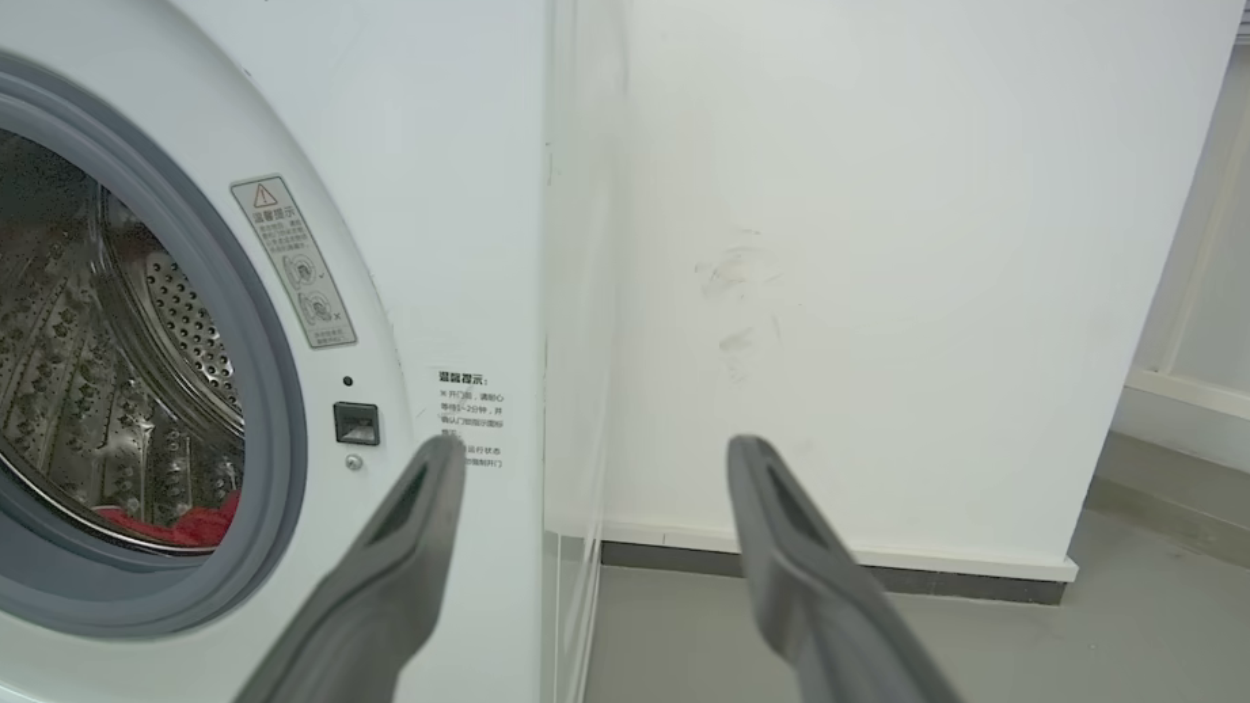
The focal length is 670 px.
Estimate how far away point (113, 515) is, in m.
0.54
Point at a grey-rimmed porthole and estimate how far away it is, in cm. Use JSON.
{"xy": [30, 345], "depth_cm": 65.0}
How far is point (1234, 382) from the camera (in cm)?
123.7
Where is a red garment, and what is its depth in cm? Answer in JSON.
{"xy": [200, 528], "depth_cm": 56.3}
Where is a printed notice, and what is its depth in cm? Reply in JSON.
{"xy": [272, 212], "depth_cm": 30.6}
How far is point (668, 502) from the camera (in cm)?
102.6
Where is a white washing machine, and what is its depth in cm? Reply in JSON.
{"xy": [170, 192], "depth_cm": 30.6}
